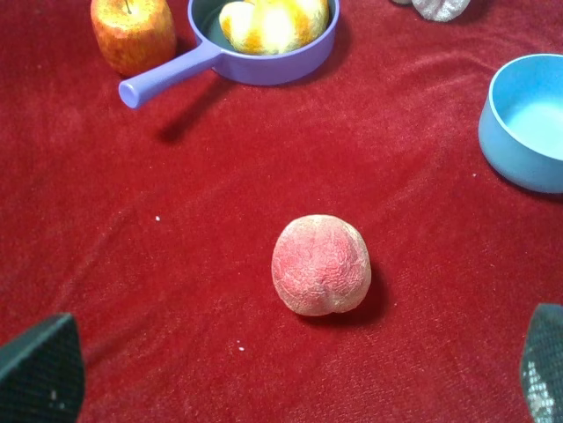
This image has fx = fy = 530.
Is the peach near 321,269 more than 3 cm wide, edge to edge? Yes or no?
Yes
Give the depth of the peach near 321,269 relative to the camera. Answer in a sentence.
The peach near 321,269 has a depth from the camera of 33.4 cm.
